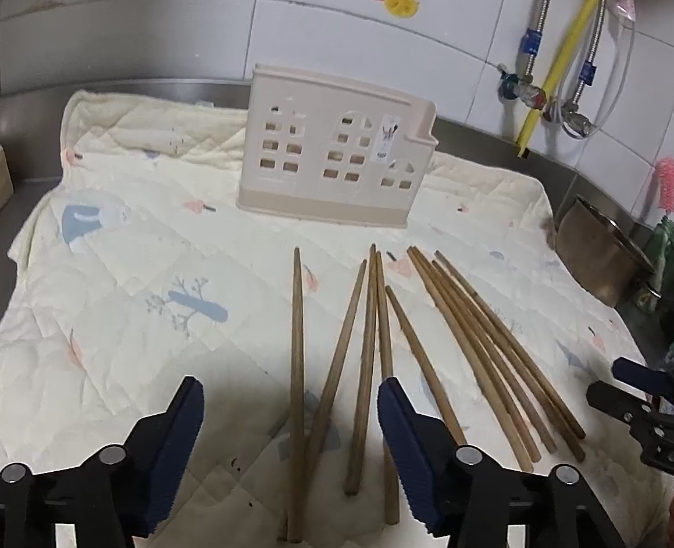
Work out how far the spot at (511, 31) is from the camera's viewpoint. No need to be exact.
approx. 402mm
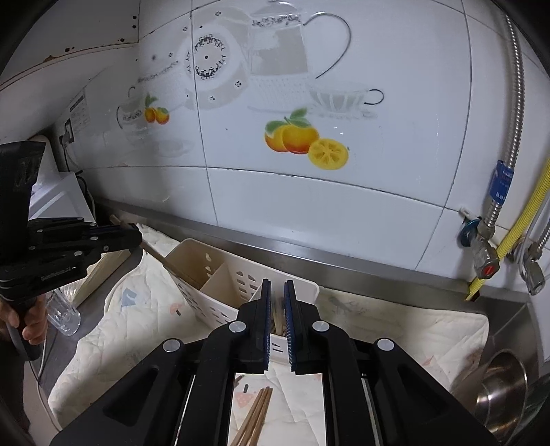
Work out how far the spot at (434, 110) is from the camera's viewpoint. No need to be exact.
approx. 140mm
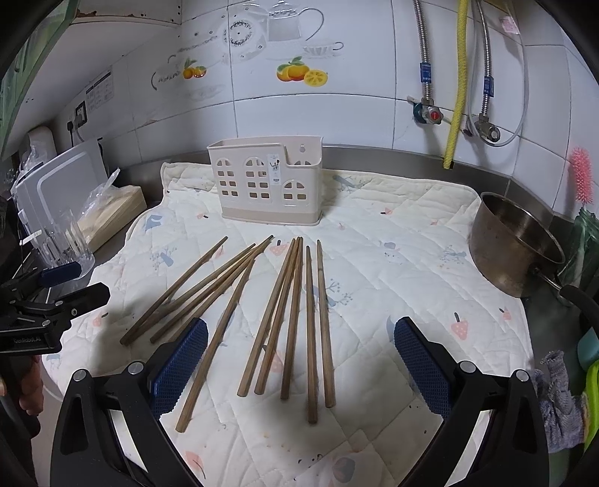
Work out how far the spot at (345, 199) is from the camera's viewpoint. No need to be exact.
approx. 445mm
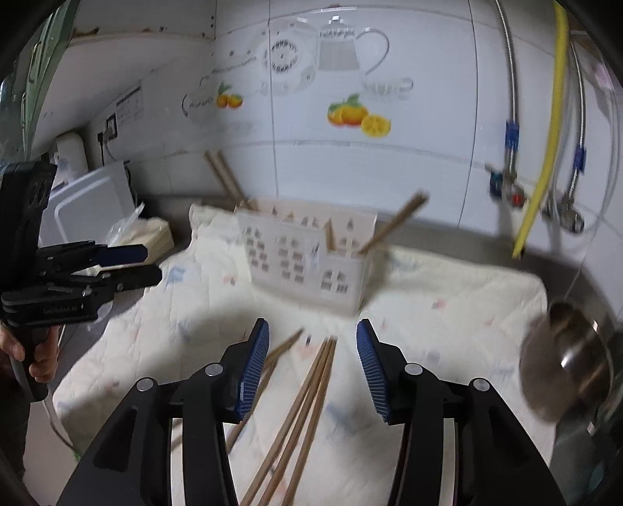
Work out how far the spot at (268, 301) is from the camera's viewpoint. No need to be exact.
approx. 376mm
